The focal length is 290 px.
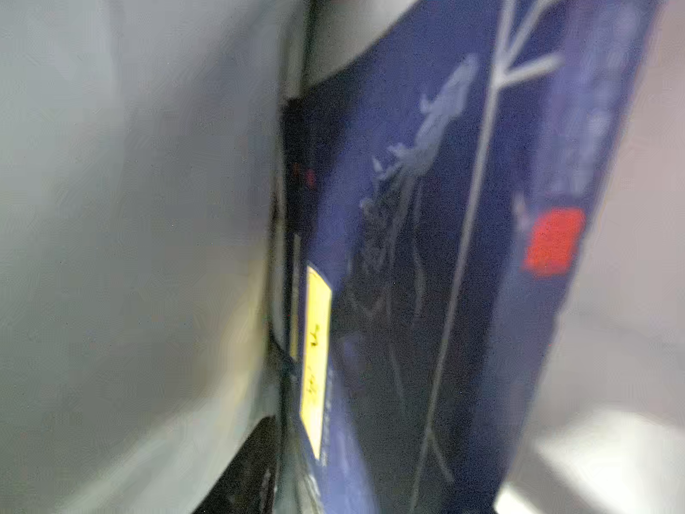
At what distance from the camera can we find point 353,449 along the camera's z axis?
4.90 inches

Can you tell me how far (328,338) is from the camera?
5.40 inches

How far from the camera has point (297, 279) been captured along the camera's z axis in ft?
0.55

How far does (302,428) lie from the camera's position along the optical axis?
171mm

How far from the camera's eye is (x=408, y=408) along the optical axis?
9.5cm

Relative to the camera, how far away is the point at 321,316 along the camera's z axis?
141 millimetres

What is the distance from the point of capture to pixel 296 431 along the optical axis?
0.586ft
